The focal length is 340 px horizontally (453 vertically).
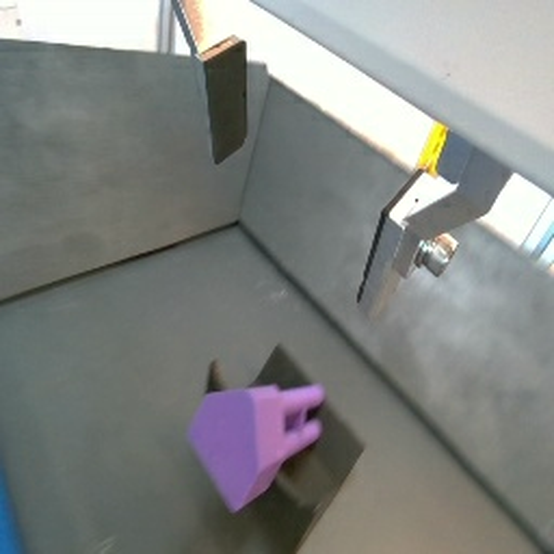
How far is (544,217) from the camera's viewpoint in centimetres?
44.9

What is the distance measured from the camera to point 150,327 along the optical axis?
0.392 metres

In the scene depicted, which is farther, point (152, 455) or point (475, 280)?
point (475, 280)

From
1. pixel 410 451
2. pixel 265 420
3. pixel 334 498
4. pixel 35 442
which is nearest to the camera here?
pixel 265 420

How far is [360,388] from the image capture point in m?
0.422

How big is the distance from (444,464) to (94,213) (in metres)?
0.472

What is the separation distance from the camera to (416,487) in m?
0.354

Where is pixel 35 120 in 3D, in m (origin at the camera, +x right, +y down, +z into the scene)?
(-0.266, -0.135, 0.380)

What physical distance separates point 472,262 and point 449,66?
1.442ft

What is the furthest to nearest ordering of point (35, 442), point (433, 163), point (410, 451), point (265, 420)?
point (433, 163) → point (410, 451) → point (35, 442) → point (265, 420)

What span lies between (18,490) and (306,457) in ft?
0.795

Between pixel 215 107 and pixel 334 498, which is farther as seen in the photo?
pixel 334 498

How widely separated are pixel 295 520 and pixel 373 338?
24.3cm

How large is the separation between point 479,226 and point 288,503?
375 mm

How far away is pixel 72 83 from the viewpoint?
0.407 m

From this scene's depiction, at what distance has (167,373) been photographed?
36.0 centimetres

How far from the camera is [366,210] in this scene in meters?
0.501

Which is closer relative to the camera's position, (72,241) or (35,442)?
(35,442)

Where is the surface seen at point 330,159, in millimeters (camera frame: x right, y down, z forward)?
(95, -144, 543)

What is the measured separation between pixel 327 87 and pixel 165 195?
1.172 feet

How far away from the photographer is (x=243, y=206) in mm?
572

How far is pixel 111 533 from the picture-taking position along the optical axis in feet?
0.847

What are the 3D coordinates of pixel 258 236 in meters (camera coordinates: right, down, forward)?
(-0.019, -0.051, 0.546)
